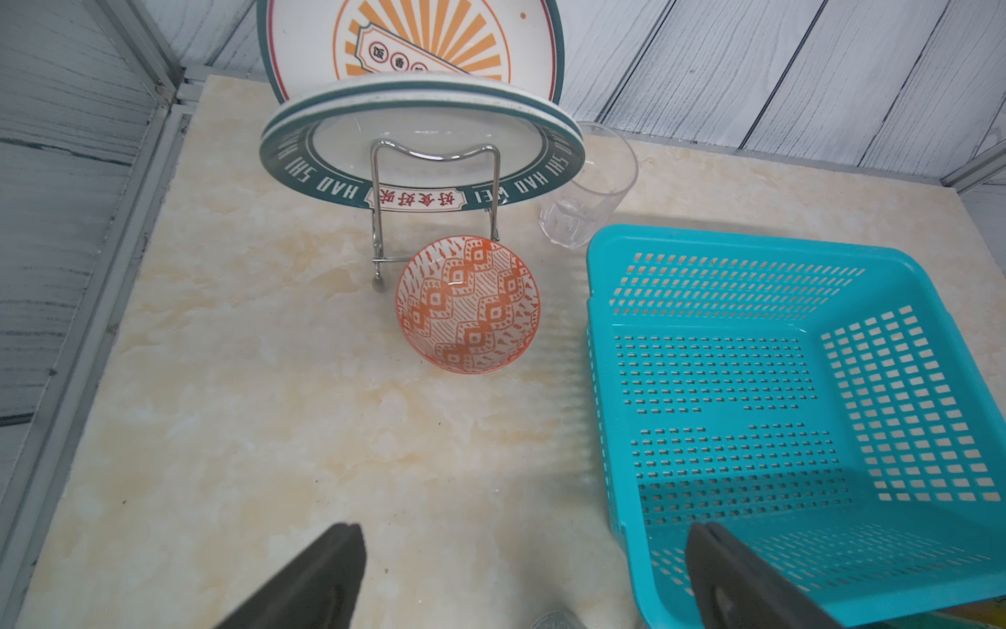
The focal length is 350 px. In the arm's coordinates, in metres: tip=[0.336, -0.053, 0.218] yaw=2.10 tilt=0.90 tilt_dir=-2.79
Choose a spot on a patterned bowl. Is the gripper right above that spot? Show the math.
Patterned bowl: at (467, 305)
Spot straight below the gripper: (461, 509)
Offset right in the picture ≈ -0.004 m
Offset up in the picture ≈ 0.162 m
Picture right, in the arm's axes = (cos(yaw), sin(yaw)) = (cos(2.10), sin(2.10)) = (-0.505, 0.863)
Picture up, in the arm's axes = (-sin(yaw), cos(yaw)) = (-0.863, -0.505)
Move = offset right × picture right + offset up × picture up = -0.004 × (-0.505, 0.863) + 0.162 × (-0.863, -0.505) = (-0.138, -0.085) m
Target = tip + move = (0.336, -0.053) + (-0.138, -0.085) = (0.198, -0.138) m
Length of the move = √((-0.138)² + (-0.085)²) = 0.162 m
Lined up (within 0.02 m)? 0.162 ≥ 0.02, so no
